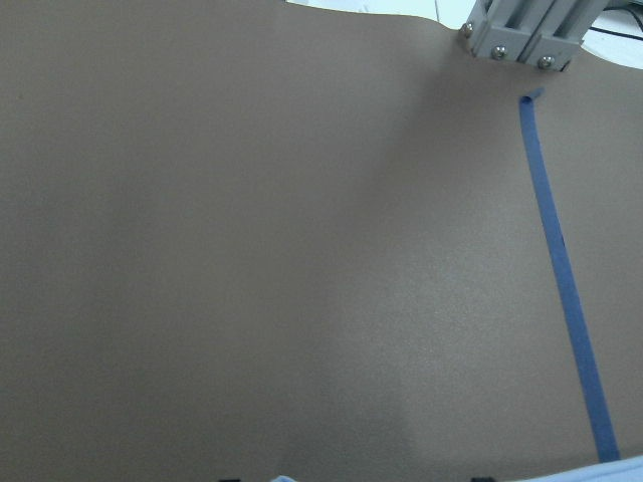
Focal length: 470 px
How much deeper does the surface at [468, 35] sit in the image than the surface at [123, 359]?
12.6 centimeters.
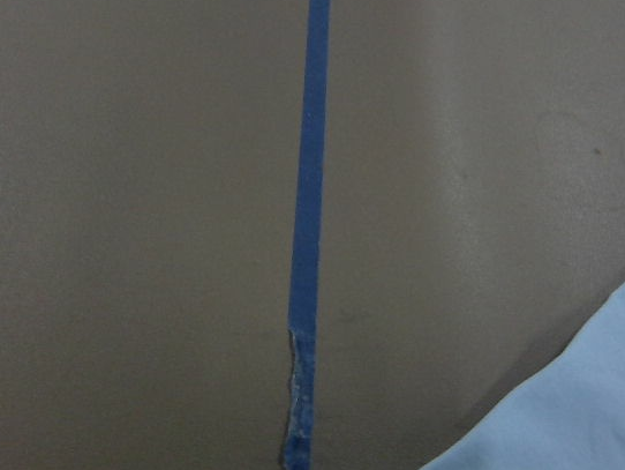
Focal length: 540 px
How much deeper does the surface at [424, 60] sit in the image than the surface at [129, 336]?
5.7 centimeters.
